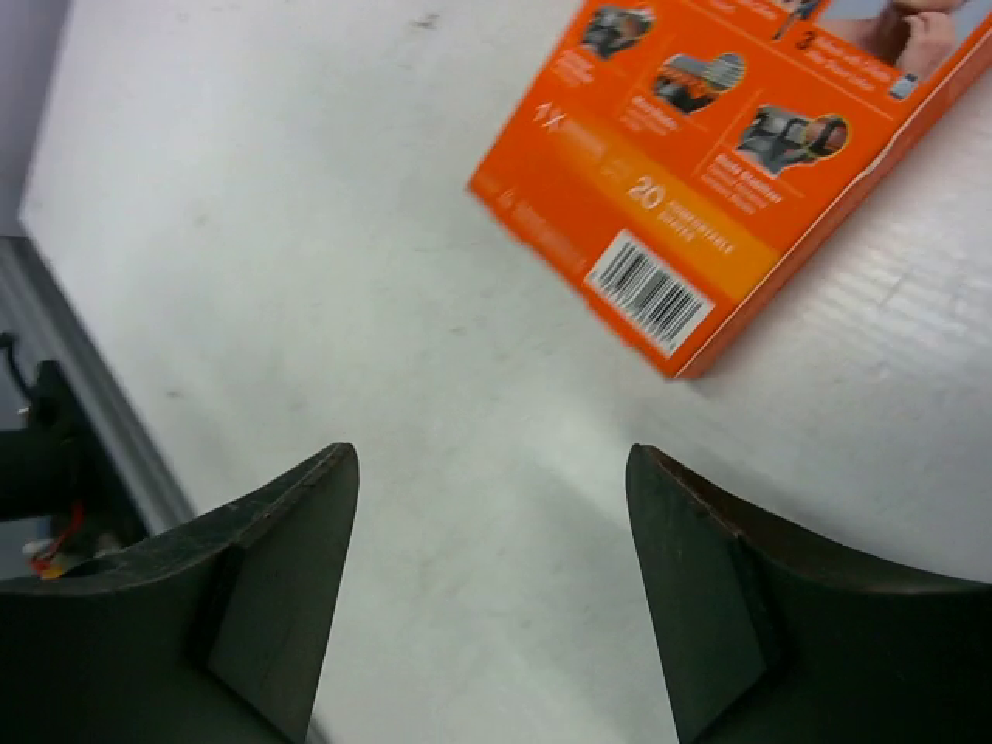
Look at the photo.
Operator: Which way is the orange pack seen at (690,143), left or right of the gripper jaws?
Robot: Right, judging by the image.
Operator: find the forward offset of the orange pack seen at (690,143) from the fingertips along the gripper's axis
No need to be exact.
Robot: 7 cm or so.
